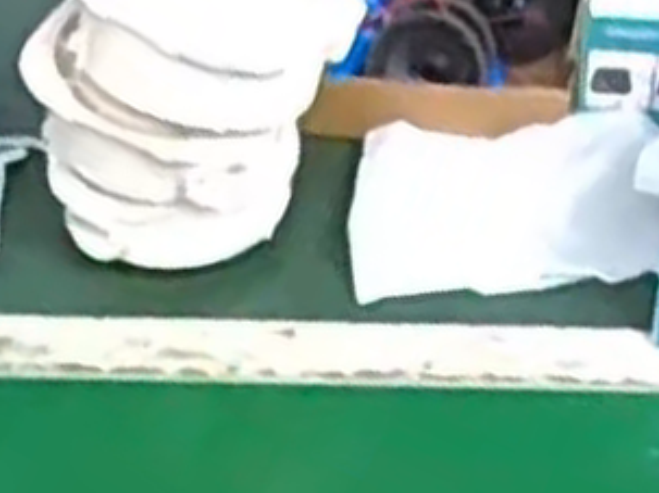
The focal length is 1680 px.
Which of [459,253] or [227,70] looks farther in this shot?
[459,253]

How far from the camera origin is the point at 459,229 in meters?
0.952

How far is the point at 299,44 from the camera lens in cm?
85.1

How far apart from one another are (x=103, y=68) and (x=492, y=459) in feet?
1.049

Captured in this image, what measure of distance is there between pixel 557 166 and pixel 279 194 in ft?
0.529

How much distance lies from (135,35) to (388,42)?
252mm

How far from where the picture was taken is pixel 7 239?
0.984m

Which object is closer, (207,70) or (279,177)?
(207,70)

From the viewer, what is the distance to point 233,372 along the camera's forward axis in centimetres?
90.8

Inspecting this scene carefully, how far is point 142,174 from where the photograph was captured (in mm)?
890

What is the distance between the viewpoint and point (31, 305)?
950 mm

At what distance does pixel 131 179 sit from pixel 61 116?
4.9 cm

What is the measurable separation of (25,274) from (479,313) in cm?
26.1

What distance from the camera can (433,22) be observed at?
1.032 meters

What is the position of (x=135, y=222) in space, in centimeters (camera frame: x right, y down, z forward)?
(-10.5, -1.3, 91.4)

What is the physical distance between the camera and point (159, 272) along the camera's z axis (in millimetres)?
941

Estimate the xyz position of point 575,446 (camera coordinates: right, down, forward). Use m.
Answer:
(0.141, 0.115, 0.962)

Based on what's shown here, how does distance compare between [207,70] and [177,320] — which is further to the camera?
[177,320]

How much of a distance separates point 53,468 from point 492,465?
0.260 metres

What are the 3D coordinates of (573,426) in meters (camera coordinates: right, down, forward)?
(0.141, 0.104, 0.969)

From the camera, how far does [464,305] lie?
930 millimetres
